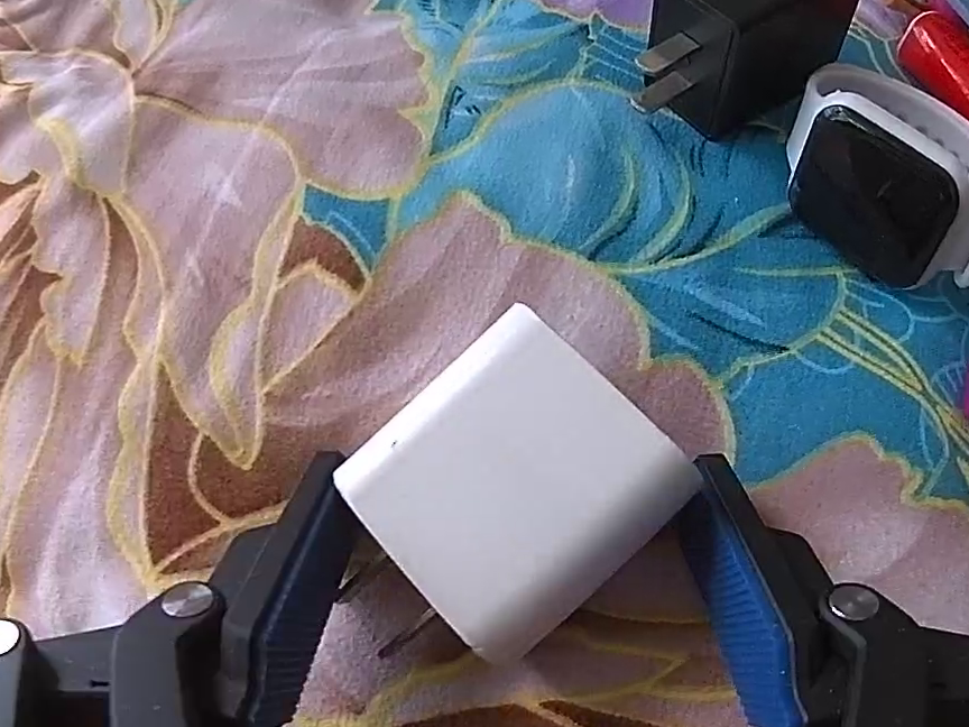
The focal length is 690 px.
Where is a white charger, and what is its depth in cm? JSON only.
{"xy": [519, 479], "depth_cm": 9.6}
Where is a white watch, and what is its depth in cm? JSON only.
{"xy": [893, 176], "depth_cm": 12.3}
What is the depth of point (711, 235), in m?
0.143
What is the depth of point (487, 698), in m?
0.097
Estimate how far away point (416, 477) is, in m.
0.098
